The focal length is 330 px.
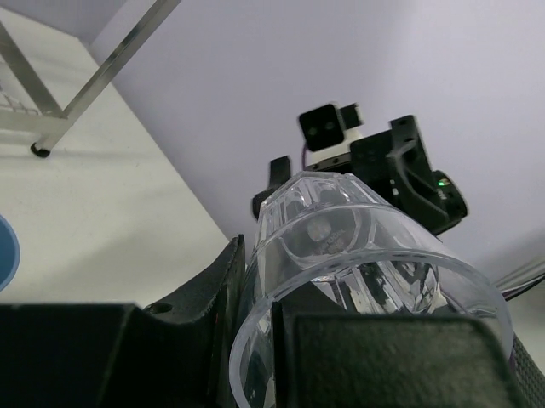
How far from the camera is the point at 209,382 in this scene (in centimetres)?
6.7

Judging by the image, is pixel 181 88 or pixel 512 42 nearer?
pixel 512 42

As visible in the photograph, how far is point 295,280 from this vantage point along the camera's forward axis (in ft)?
0.311

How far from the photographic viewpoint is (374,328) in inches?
1.28

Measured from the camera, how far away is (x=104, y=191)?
530mm

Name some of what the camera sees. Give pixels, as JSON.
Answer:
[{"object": "glass", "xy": [358, 255]}]

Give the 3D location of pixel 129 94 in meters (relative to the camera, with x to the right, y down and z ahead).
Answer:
(-0.352, -0.277, 0.819)

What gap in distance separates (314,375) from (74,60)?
0.862 meters

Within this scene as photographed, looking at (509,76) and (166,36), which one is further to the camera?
(166,36)

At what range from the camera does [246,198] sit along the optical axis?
0.796 metres

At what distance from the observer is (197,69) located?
770mm

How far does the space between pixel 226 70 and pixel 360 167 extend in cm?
56.7

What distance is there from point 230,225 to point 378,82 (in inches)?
18.23

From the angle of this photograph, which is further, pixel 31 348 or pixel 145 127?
pixel 145 127

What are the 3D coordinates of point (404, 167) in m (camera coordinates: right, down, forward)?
(0.101, -0.030, 0.251)

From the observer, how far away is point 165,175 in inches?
28.37

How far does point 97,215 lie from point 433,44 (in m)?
0.688

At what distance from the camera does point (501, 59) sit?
0.633 metres
